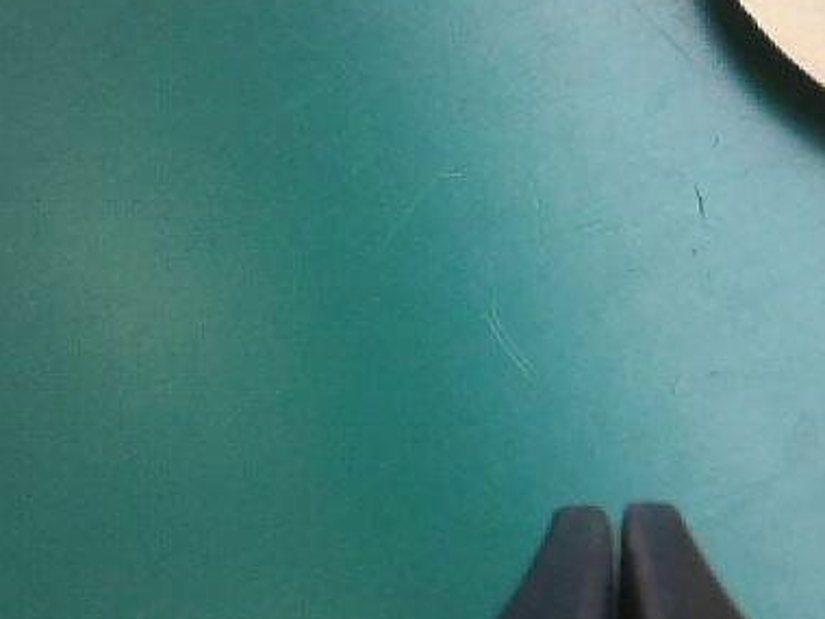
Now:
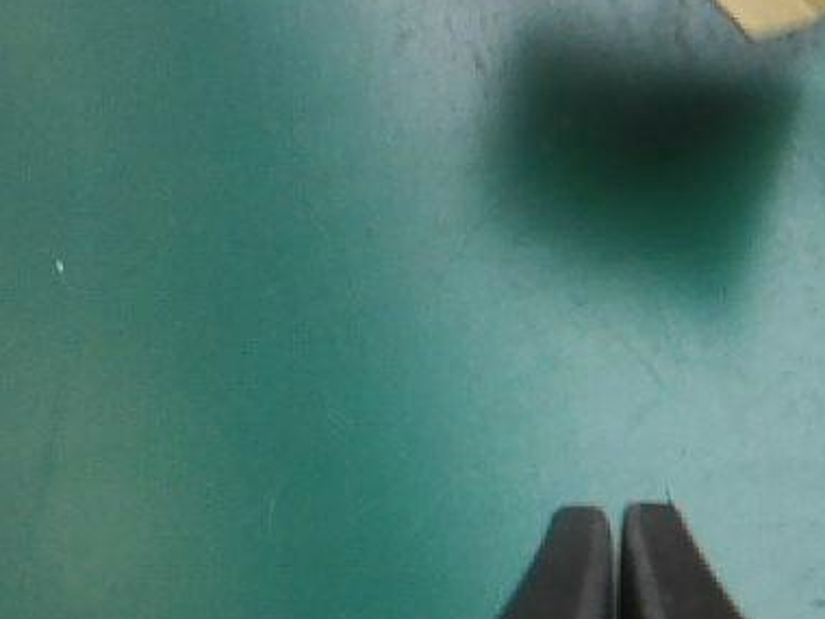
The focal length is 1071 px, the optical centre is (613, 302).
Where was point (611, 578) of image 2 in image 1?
on the gripper
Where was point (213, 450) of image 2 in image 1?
[141, 152]
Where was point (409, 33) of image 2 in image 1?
out of view
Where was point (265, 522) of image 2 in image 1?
[209, 235]
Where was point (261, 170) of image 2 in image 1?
out of view
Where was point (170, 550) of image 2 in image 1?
[97, 269]
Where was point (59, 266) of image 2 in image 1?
out of view
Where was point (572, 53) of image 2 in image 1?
out of view
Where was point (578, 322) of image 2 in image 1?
out of view
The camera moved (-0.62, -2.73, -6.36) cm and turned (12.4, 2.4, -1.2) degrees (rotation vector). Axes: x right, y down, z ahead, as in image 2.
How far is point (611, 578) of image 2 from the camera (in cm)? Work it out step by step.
Match in image 1: it moves with the camera, so can't triangulate
Depth by eye ~ 9.9 cm
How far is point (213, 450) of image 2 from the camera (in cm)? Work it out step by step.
Match in image 1: (141, 152)
Lens distortion: small
Corrected for the turn = (141, 152) rotated by (-12.4, -2.4, 1.2) degrees = (91, 374)
Parallax in x = 91 - 213 = -122 px
Pixels from centre = 91 - 613 = -522 px
Depth = (focal length * move right - pixels from centre * move ahead) / parallax = (1071 * (-0.62) - (-522) * (-6.36)) / (-122) = (-664.02 - 3319.92) / (-122) = -3983.94 / (-122) = 32.7 cm
